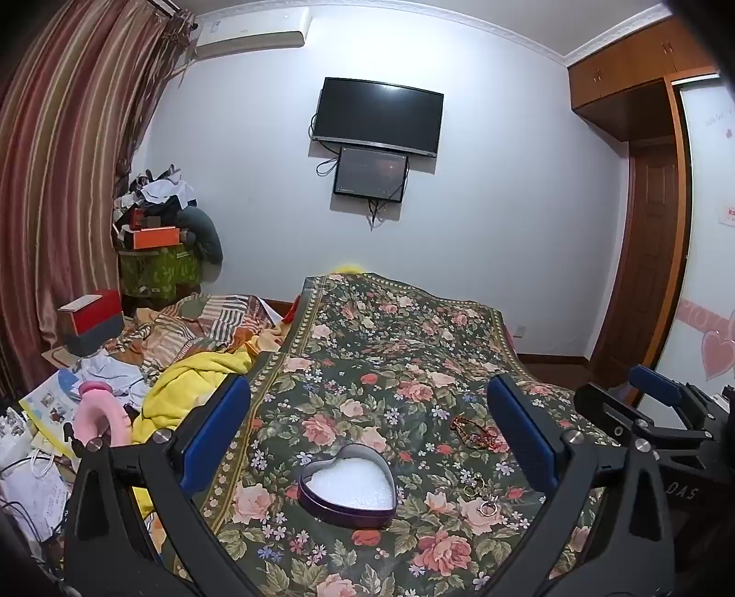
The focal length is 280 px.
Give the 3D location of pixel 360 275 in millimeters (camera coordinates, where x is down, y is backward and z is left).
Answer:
(-73, -1011, 30)

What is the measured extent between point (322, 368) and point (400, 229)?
1317mm

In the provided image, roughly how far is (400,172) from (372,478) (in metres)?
1.532

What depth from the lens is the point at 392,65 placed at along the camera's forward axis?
135.0cm

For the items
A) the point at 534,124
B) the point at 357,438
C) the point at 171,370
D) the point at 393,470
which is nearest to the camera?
the point at 393,470

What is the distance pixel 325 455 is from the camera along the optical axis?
0.305 m

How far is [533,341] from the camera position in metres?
1.890

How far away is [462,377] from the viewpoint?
53.6 centimetres

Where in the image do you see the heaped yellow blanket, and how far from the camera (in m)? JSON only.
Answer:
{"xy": [193, 386], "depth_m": 0.421}

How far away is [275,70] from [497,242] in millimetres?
1868

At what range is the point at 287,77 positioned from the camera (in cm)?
136.2

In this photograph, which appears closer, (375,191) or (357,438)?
(357,438)

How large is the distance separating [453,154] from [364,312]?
123.4cm

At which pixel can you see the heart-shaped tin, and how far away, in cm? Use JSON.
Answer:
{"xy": [347, 487], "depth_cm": 23.8}

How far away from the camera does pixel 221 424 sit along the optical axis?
0.241ft

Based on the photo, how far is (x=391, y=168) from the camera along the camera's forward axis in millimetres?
1482

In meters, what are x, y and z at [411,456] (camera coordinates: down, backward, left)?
(0.210, -0.325, -0.056)

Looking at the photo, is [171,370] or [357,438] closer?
[357,438]

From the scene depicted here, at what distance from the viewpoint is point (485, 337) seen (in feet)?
3.037

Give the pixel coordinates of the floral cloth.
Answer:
(376, 349)
